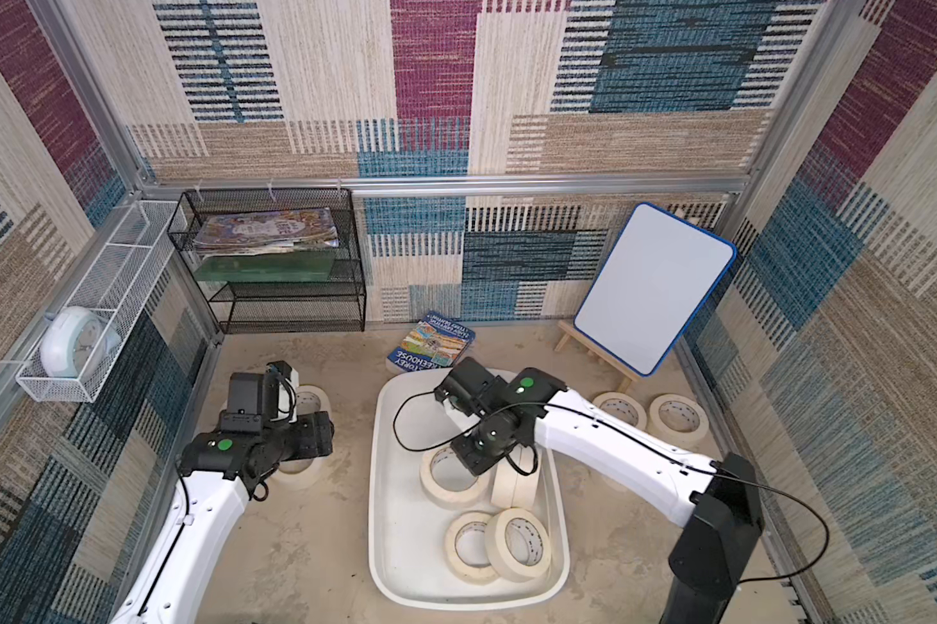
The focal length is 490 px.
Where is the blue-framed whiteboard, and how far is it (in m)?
(660, 267), 0.867 m
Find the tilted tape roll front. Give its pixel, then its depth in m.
(518, 546), 0.875 m
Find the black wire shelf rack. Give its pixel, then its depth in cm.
(309, 279), 95.5 cm
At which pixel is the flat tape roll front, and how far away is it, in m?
(470, 573), 0.819 m
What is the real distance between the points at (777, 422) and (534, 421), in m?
0.67
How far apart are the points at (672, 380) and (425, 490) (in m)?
0.70
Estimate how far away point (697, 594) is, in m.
0.50
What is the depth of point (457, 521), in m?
0.88
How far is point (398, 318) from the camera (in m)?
1.27
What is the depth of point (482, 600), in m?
0.82
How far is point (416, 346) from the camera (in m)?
1.16
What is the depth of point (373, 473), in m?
0.88
